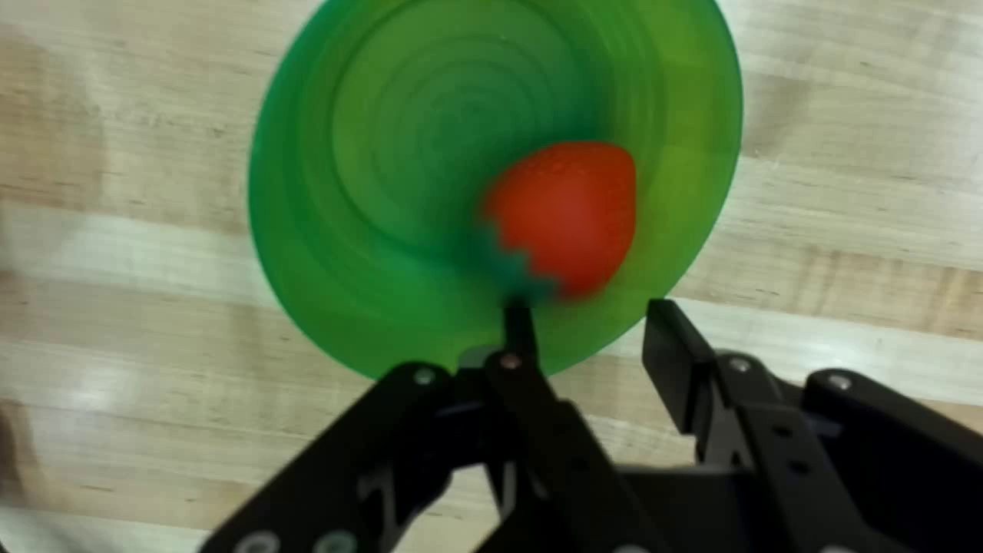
Check whether the width of the strawberry is under 0.1 meters. Return a boolean.

True

How far back from the lens is the green bowl?

Roughly 0.181 meters.

